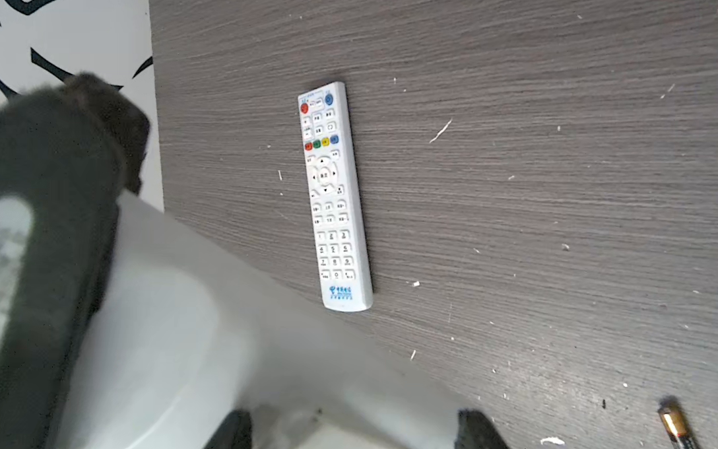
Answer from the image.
The spot at (86, 337) from the spot at (634, 344), distance?
(a) 50 mm
(b) 89 mm
(c) 161 mm
(d) 291 mm
(d) 291 mm
How far from the spot at (578, 168) is the spot at (12, 60)?
(a) 1336 mm
(b) 137 mm
(c) 626 mm
(d) 293 mm
(c) 626 mm
Depth check: which is nearer the camera, the spot at (354, 292) or the spot at (12, 60)?
(a) the spot at (354, 292)
(b) the spot at (12, 60)
(a) the spot at (354, 292)
Which is nearer in depth, the spot at (86, 337) or the spot at (540, 366)?
(a) the spot at (86, 337)
(b) the spot at (540, 366)
(a) the spot at (86, 337)
